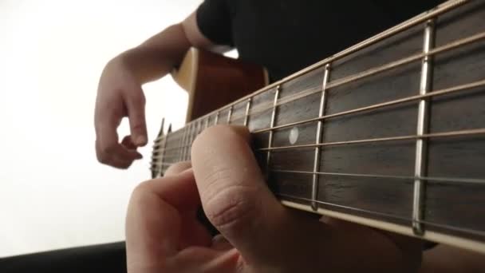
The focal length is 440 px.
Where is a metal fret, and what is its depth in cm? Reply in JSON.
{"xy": [420, 132], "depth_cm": 9.5}
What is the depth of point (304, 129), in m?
0.128
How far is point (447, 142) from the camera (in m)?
0.090
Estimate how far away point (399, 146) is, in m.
0.099
